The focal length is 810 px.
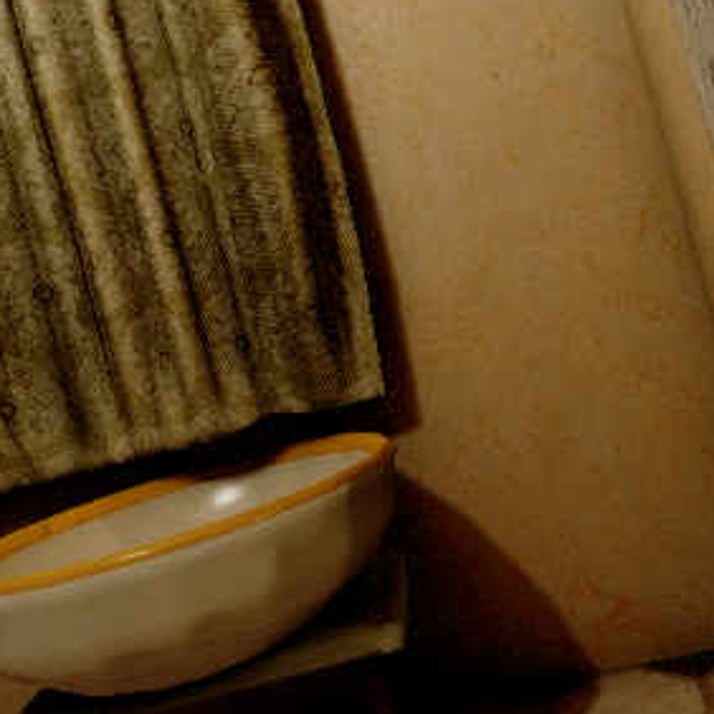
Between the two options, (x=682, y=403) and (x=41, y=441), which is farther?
(x=41, y=441)

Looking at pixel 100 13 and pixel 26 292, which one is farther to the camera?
pixel 26 292

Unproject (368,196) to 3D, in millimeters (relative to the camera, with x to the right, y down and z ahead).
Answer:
(29, -329, 1608)

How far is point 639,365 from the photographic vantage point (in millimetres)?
1515

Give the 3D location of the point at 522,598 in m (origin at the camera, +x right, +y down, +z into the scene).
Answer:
(0.33, 0.46, 1.61)

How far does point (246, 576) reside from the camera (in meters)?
1.07

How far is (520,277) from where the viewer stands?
61.1 inches

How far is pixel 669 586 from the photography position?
154 cm

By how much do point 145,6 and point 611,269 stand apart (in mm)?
1060

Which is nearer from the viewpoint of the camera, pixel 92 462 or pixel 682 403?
pixel 682 403

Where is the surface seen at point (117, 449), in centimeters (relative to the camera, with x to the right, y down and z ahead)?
(-46, 17, 167)

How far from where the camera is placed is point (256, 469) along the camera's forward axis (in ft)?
5.57

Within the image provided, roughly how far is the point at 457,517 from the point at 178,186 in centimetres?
85

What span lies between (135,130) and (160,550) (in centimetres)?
90

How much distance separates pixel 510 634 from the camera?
162 cm

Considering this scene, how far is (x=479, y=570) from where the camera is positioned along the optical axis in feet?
5.34

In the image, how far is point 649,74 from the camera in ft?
4.68

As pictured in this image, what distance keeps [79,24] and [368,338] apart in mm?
873

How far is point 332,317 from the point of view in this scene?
5.07 ft

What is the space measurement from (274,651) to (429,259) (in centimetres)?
76

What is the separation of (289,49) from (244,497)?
0.88 metres
